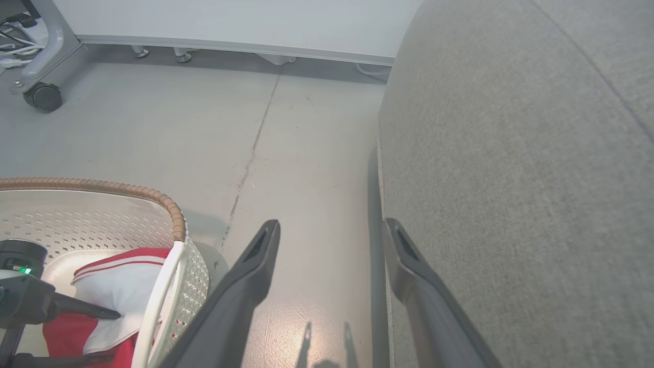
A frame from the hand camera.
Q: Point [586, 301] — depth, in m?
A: It's about 0.082 metres away.
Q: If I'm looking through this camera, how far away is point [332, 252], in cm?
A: Somewhere near 40.7 centimetres.
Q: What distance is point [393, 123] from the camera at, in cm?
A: Maybe 29.6 centimetres.
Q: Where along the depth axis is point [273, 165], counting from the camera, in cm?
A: It's roughly 49.2 centimetres from the lens.
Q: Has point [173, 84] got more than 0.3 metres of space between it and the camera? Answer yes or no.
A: yes
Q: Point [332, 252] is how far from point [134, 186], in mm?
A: Around 274 millimetres, point to point.
